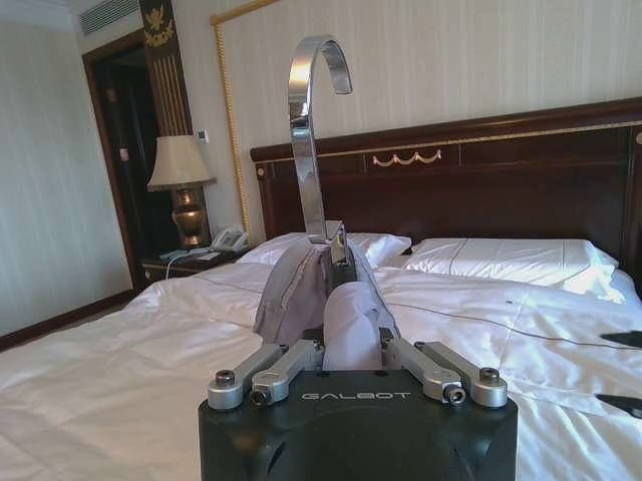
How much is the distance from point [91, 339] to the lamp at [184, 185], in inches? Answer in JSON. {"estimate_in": 53.5}
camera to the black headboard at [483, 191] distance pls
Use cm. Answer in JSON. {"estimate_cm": 179.4}
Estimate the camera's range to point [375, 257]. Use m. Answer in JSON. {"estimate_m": 1.821}
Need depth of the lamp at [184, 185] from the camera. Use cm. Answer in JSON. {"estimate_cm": 249.3}
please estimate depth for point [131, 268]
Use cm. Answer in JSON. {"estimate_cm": 367.1}
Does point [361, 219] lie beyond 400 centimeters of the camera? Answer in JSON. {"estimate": false}
